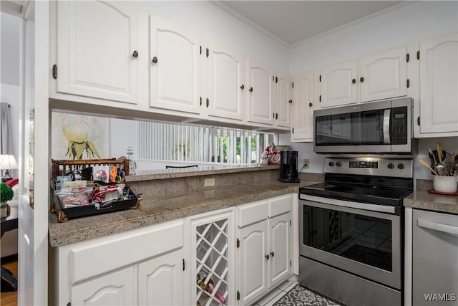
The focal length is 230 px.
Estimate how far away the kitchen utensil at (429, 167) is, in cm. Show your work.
Opposite edges: (418, 157), (438, 175)
True size ≈ 20.7 cm
Apparent size = sqrt((438 - 418)^2 + (175 - 157)^2) = 27 px
Depth = focal length * true size / apparent size = 230 * 20.7 / 27 = 176.3 cm
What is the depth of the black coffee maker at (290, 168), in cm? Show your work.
Opposite edges: (289, 150), (289, 182)
True size ≈ 34.5 cm
Apparent size = 182 - 150 = 32 px
Depth = focal length * true size / apparent size = 230 * 34.5 / 32 = 248.0 cm
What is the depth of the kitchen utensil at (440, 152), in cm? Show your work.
Opposite edges: (438, 143), (441, 162)
True size ≈ 14.8 cm
Apparent size = sqrt((441 - 438)^2 + (162 - 143)^2) = 19 px
Depth = focal length * true size / apparent size = 230 * 14.8 / 19 = 179.2 cm
